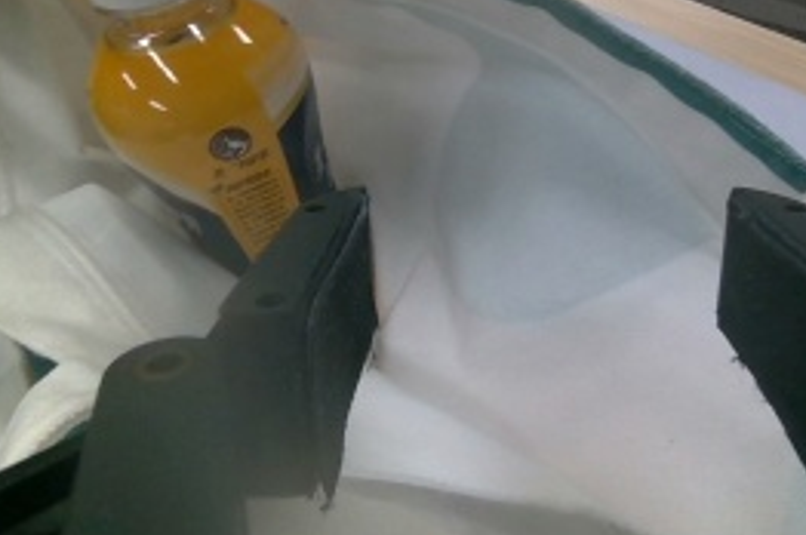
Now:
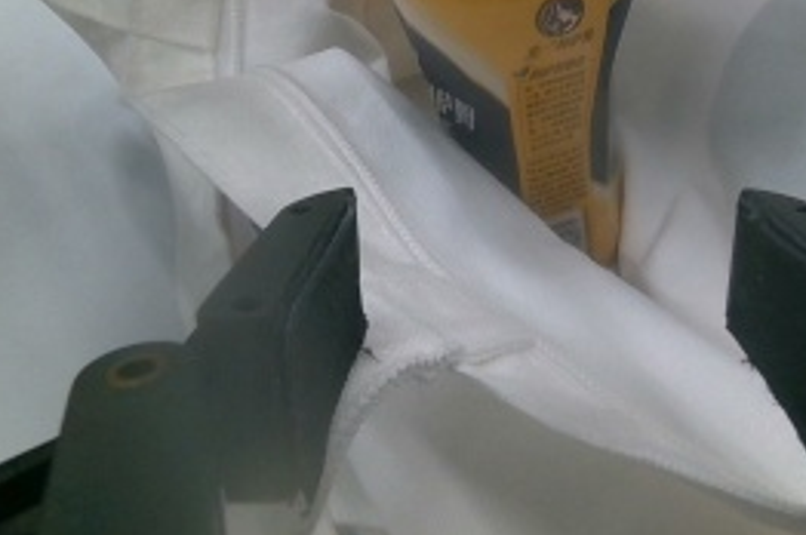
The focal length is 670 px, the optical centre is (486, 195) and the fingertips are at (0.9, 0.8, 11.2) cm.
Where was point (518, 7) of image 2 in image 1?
[197, 142]
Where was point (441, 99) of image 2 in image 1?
[175, 214]
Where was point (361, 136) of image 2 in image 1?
[103, 252]
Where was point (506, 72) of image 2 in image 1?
[203, 190]
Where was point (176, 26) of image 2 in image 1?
out of view
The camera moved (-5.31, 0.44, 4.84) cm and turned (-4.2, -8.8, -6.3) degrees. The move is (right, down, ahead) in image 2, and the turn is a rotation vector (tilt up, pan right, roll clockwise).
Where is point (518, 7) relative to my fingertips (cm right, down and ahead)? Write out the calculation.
Same point in image 1: (197, 142)
Lens distortion: small
Without the rotation = (197, 142) rotated by (4.2, 8.8, 6.3) degrees = (320, 71)
Parallax in x = 320 − 518 = -198 px
Pixels from centre = 320 − 486 = -166 px
Depth = (focal length × move right − pixels from centre × move ahead) / parallax = (670 × (-5.31) − (-166) × 4.84) / (-198) = (-3557.7 − (-803.44)) / (-198) = -2754.26 / (-198) = 13.9 cm
Right of the camera = (x − centre x) × depth / focal length = (518 − 486) × 13.9 / 670 = 0.7 cm
Down from the camera = (y − centre y) × depth / focal length = (7 − 195) × 13.9 / 670 = -3.9 cm
Offset = (right, down, depth) − fingertips = (0.7, -3.9, 13.9) − (0.9, 0.8, 11.2) = (-0.2, -4.7, 2.7) cm
Between the fingers? no
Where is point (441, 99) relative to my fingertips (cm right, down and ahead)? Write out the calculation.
Same point in image 1: (175, 214)
Lens distortion: small
Without the rotation = (175, 214) rotated by (4.2, 8.8, 6.3) degrees = (294, 138)
Parallax in x = 294 − 441 = -147 px
Pixels from centre = 294 − 486 = -192 px
Depth = (focal length × move right − pixels from centre × move ahead) / parallax = (670 × (-5.31) − (-192) × 4.84) / (-147) = (-3557.7 − (-929.28)) / (-147) = -2628.42 / (-147) = 17.9 cm
Right of the camera = (x − centre x) × depth / focal length = (441 − 486) × 17.9 / 670 = -1.2 cm
Down from the camera = (y − centre y) × depth / focal length = (99 − 195) × 17.9 / 670 = -2.6 cm
Offset = (right, down, depth) − fingertips = (-1.2, -2.6, 17.9) − (0.9, 0.8, 11.2) = (-2.1, -3.4, 6.7) cm
Between the fingers? no
